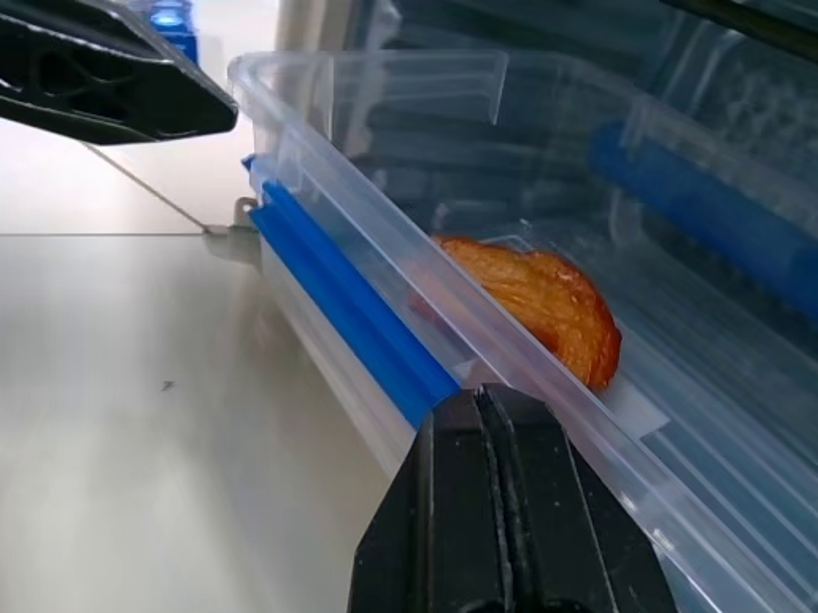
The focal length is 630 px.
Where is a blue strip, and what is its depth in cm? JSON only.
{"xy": [354, 310], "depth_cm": 15.6}
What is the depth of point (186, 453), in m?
0.204
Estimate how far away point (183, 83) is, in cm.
13.5
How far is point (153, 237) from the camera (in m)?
0.296
